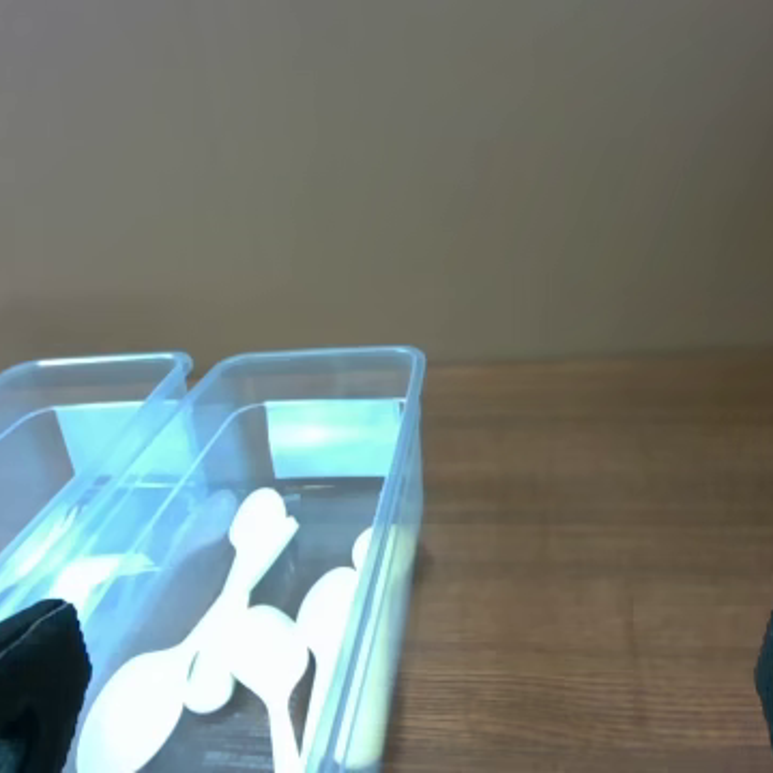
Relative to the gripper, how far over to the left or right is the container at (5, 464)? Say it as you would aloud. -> left twenty-six centimetres
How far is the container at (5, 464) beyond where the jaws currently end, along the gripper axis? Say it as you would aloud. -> thirty centimetres
